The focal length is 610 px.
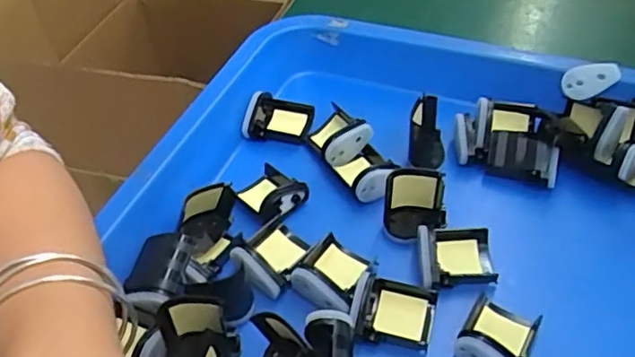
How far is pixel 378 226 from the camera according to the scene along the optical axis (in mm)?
362

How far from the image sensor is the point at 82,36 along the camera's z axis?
1.23m

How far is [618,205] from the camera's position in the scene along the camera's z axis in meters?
0.36

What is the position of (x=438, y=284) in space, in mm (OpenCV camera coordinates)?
(64, 56, 323)

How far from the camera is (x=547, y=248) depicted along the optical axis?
1.161 ft

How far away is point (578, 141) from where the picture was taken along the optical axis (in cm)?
37.6

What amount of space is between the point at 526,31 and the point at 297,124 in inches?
8.70

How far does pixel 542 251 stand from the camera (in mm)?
354

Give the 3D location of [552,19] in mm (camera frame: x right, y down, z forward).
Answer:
(202, -137, 527)

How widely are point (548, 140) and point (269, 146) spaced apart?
7.18 inches

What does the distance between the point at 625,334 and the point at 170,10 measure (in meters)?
1.16

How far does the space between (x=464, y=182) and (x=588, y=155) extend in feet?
0.25

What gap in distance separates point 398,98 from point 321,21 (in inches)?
3.22

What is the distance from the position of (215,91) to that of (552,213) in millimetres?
229

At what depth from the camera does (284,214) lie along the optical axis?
373mm

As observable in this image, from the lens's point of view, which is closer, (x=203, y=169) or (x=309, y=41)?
(x=203, y=169)

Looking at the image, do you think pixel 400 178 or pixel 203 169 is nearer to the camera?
pixel 400 178

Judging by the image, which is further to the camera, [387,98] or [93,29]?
[93,29]

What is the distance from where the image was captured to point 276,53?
1.480ft

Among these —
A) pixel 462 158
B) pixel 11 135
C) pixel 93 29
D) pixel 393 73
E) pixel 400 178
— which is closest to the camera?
pixel 11 135

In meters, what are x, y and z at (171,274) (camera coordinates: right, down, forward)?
(-0.077, 0.051, 0.323)

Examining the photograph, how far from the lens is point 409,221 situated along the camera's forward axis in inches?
13.97

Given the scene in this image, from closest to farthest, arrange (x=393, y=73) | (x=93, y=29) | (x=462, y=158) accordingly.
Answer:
(x=462, y=158)
(x=393, y=73)
(x=93, y=29)
